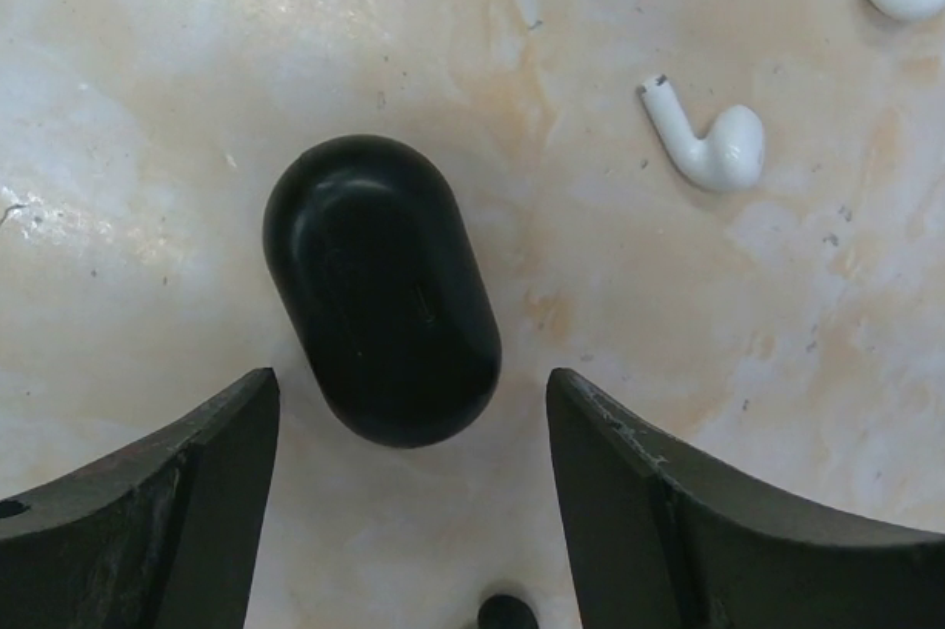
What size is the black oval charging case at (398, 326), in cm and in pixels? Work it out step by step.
Real size ≈ 6.4 cm
Edges: (326, 144), (444, 439)
Apparent size = √((444 − 326)² + (439 − 144)²) = 318 px
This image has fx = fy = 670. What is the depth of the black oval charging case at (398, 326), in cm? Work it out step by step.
Depth = focal length × real size / apparent size = 670 × 6.4 / 318 = 13.5 cm
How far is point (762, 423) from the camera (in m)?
0.18
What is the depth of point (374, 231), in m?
0.12
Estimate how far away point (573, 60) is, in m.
0.14
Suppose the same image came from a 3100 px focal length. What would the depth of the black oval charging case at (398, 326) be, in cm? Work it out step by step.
Depth = focal length × real size / apparent size = 3100 × 6.4 / 318 = 62.4 cm
